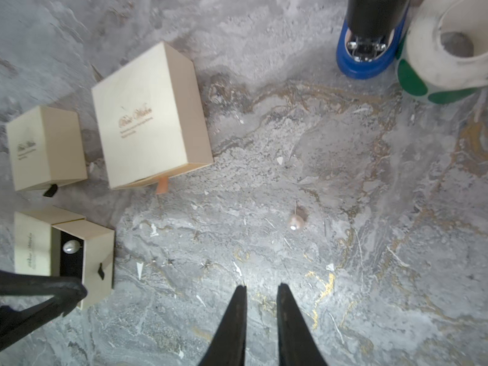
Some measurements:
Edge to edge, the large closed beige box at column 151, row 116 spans one hundred two millimetres.
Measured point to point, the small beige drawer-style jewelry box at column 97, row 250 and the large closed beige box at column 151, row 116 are one hundred sixty millimetres apart.
